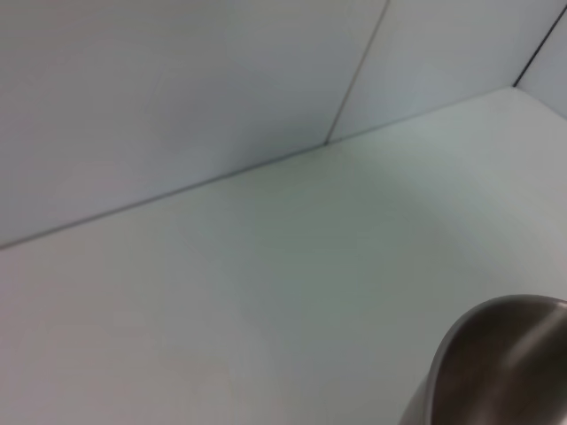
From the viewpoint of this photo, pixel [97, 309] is 322 millimeters away.
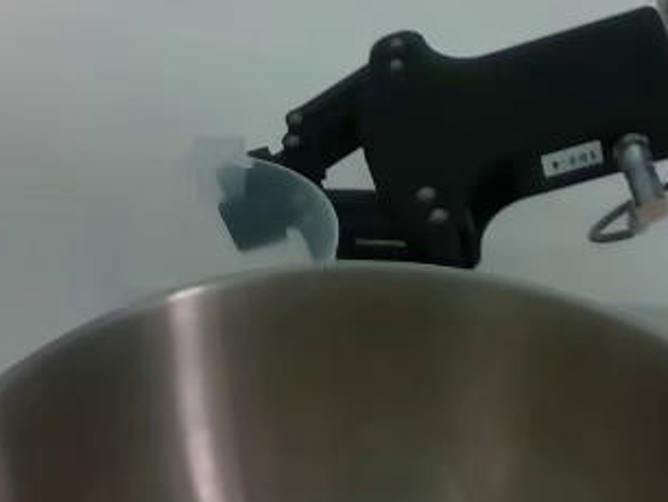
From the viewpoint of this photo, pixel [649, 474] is 349 millimeters away.
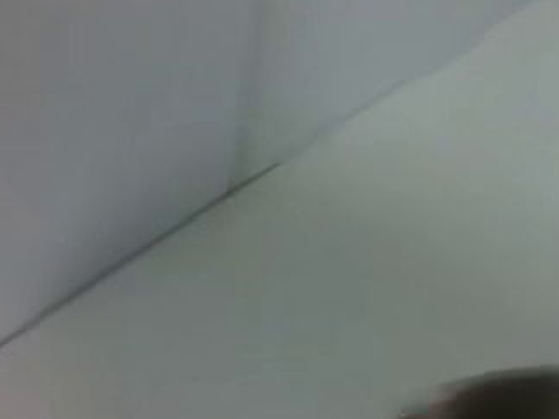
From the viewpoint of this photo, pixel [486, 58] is 717 millimeters away.
